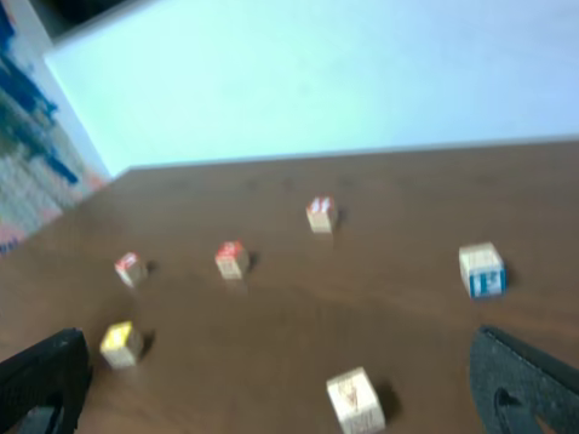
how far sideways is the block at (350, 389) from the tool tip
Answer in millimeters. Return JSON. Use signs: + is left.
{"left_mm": -56}
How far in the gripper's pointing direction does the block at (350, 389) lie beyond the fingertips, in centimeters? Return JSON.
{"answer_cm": 13.6}
